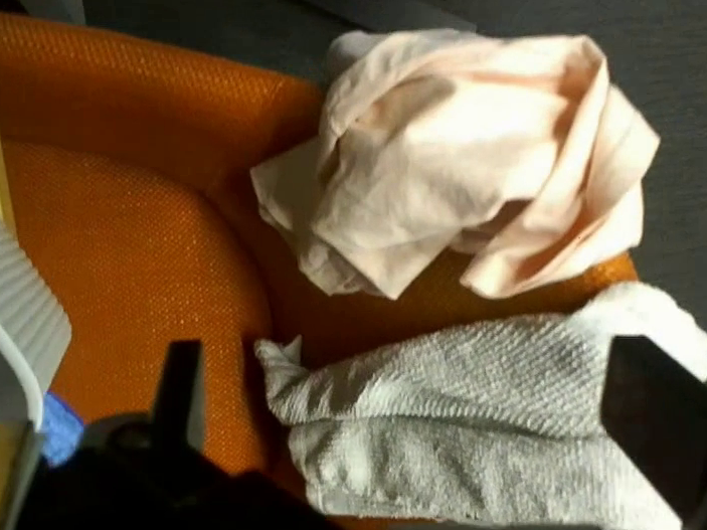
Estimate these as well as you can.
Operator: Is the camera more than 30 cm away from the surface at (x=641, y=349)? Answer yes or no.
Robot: no
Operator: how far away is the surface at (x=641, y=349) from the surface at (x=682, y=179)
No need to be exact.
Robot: 130 cm
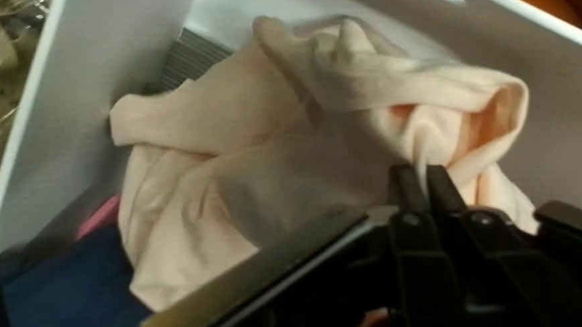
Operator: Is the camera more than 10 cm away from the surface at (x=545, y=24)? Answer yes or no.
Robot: yes
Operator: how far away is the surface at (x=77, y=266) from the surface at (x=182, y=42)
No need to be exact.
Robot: 18 cm
